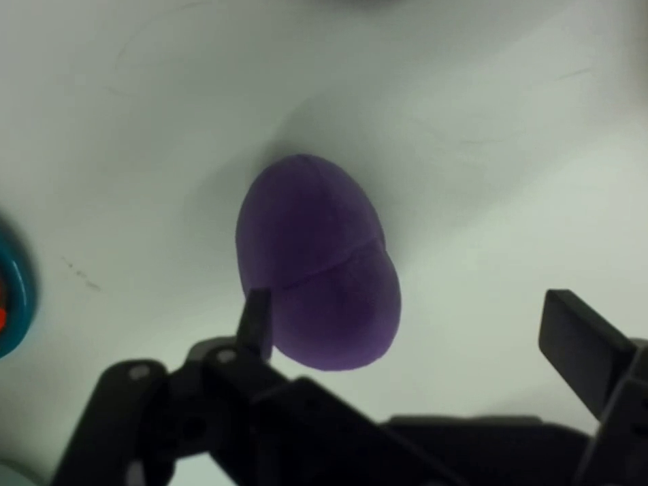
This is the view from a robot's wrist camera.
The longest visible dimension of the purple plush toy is 8.5 centimetres.
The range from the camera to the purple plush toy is 17.6 centimetres.
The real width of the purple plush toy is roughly 5.8 centimetres.
